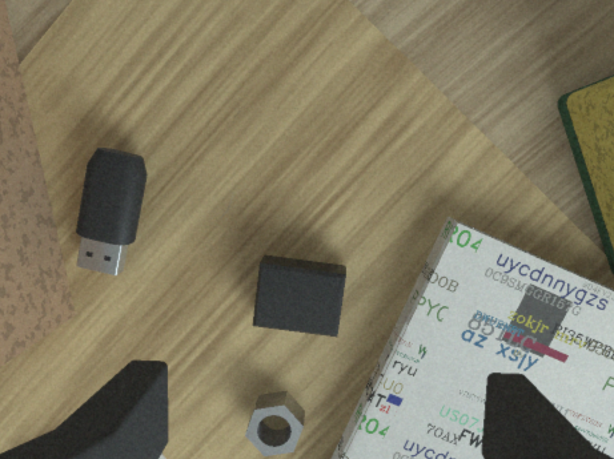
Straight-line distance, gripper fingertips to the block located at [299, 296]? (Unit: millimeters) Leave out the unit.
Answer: 57
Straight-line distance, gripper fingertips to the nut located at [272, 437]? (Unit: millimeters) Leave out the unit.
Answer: 85
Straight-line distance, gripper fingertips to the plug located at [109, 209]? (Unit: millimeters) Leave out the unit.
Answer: 102
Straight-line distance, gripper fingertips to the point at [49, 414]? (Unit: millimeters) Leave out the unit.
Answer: 138
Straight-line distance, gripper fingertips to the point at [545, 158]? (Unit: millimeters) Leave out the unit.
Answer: 118
